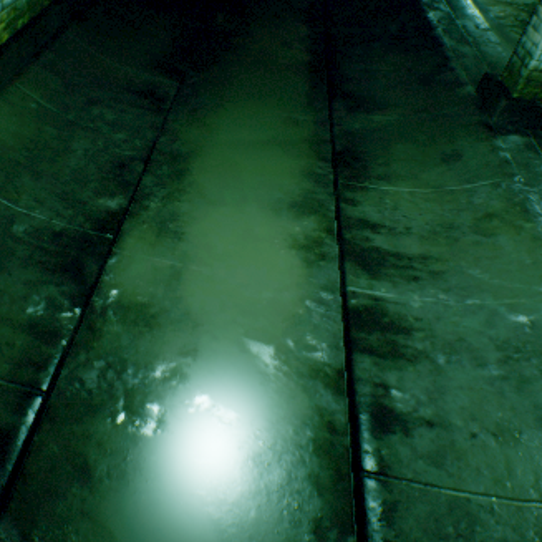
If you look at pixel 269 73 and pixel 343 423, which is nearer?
pixel 343 423

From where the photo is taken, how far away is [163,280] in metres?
3.65

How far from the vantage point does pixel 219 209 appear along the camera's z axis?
4.30 metres

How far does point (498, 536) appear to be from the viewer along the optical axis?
2.87 metres

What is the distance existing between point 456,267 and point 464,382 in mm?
949

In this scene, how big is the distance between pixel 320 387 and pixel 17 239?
215 centimetres

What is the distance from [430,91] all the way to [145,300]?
13.5ft

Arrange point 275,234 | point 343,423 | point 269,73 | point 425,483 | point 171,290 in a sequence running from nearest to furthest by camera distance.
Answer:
point 425,483, point 343,423, point 171,290, point 275,234, point 269,73

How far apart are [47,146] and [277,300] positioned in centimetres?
221

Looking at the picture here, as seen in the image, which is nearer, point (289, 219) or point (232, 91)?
point (289, 219)

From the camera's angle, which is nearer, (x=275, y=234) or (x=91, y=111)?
(x=275, y=234)

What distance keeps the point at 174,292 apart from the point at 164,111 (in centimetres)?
220

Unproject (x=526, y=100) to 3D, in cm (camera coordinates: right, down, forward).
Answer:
(229, -161, 522)

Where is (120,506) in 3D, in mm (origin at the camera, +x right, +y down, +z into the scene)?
(-742, 1110, 2638)

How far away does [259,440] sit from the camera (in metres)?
3.06

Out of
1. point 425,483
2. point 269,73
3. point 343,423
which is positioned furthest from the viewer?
point 269,73

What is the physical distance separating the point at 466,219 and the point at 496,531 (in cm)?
226

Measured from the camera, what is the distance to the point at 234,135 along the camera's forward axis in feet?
16.9

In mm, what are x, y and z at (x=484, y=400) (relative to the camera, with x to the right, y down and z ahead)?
(1138, 679, 3371)

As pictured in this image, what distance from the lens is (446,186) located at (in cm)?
475

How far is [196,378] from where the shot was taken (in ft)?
10.5

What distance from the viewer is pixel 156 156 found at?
462 centimetres

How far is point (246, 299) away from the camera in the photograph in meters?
3.72
